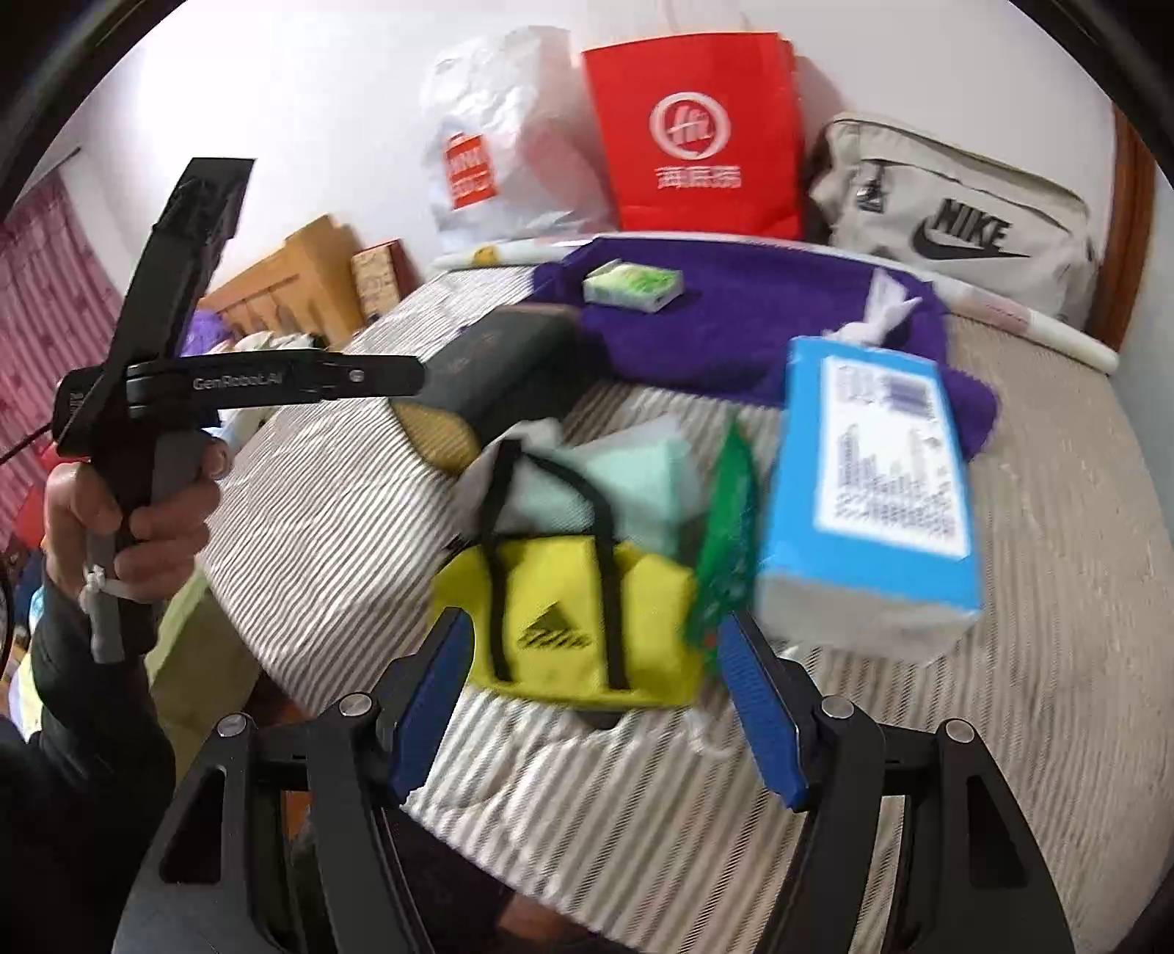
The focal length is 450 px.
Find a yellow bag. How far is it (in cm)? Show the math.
Position in the image: (577, 621)
Opposite edges: (467, 548), (702, 663)
Span in the image = sqrt((702 - 467)^2 + (663 - 548)^2) = 262 px
True span ≈ 10.1 cm
Distance = focal length * true span / span in the image = 450 * 10.1 / 262 = 17.3 cm
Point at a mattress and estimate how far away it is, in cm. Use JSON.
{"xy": [646, 829], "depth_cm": 14.1}
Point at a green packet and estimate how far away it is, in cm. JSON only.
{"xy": [727, 564], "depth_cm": 16.7}
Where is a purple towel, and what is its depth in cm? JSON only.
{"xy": [731, 306], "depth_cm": 35.7}
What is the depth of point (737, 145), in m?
0.357
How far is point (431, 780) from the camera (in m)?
0.164
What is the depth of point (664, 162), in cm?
41.1
